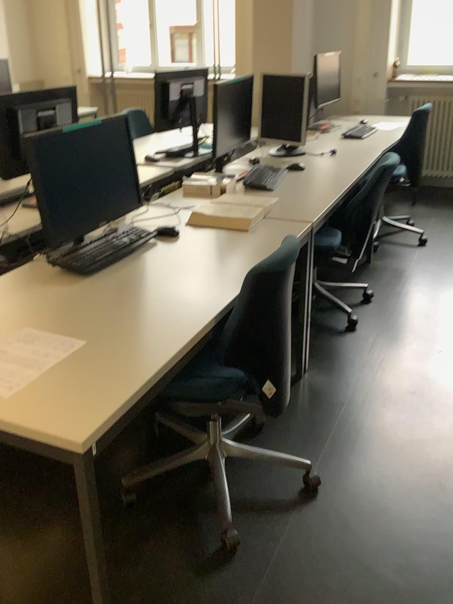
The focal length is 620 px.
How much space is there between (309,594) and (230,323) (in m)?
0.80

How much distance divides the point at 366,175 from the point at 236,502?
6.75 ft

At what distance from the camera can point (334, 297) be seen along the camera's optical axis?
11.9ft

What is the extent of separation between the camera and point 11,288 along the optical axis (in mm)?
2025

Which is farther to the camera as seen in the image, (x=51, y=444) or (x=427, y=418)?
(x=427, y=418)

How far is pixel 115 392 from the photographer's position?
142cm

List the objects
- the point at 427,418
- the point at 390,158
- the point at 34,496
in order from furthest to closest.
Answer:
the point at 390,158 > the point at 427,418 > the point at 34,496

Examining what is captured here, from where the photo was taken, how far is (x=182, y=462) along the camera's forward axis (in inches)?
84.1

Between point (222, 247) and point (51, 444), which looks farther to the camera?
point (222, 247)

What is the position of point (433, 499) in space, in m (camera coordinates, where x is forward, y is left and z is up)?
(2.13, -0.70, -0.67)

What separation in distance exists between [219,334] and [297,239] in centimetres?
73

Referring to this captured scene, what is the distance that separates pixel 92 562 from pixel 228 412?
0.68 m

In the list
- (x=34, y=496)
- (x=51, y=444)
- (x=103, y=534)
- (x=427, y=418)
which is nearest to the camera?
(x=51, y=444)

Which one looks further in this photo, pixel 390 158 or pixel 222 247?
pixel 390 158

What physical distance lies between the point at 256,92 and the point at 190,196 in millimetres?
1062

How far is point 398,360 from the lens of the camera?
3.02m

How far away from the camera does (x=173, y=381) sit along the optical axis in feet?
6.65

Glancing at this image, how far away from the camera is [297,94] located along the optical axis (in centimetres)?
393

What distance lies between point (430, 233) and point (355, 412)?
2658mm

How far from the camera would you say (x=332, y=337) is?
128 inches

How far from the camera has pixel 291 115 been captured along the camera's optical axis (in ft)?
12.9

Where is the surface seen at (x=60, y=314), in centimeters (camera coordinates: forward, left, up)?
(184, 50, -4)

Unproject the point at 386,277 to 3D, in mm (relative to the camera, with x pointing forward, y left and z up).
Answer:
(4074, -1056, 165)
